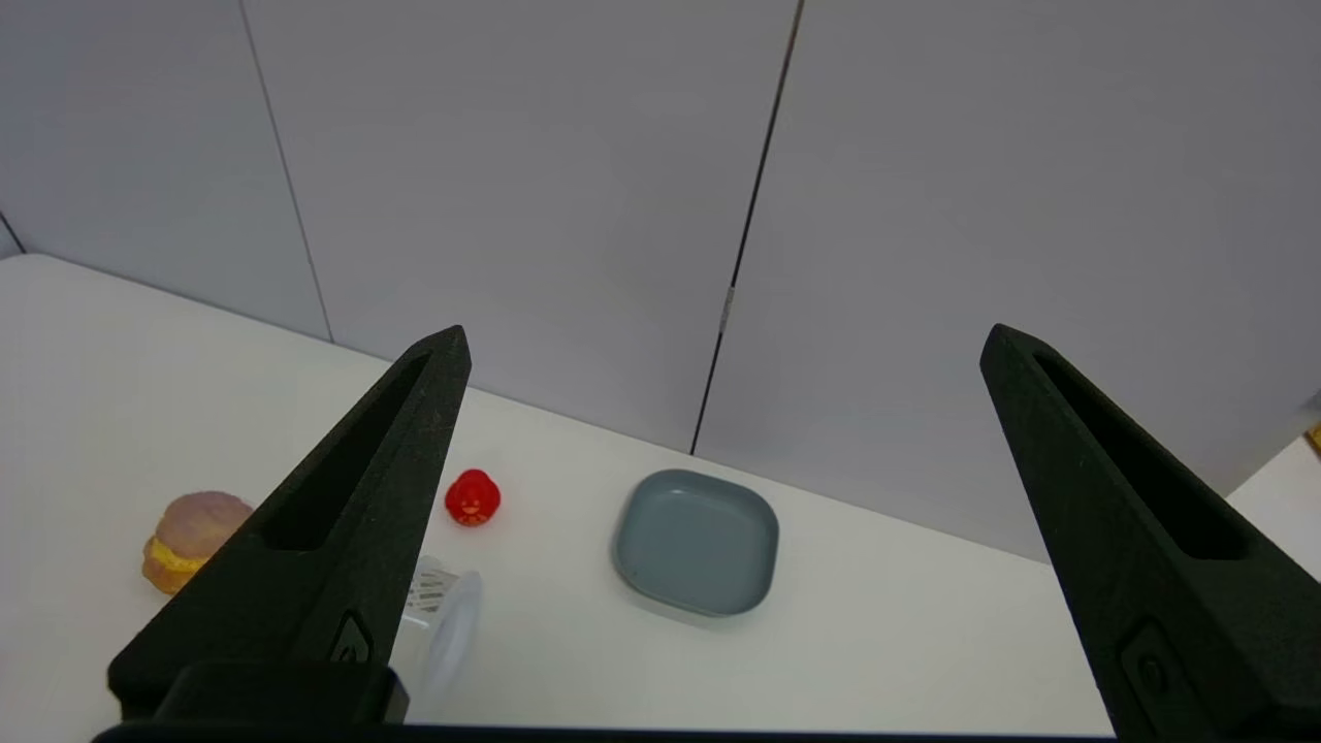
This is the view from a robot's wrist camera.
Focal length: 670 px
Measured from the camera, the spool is seventeen inches away.
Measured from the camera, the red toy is twenty-three inches away.
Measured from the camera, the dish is twenty-four inches away.
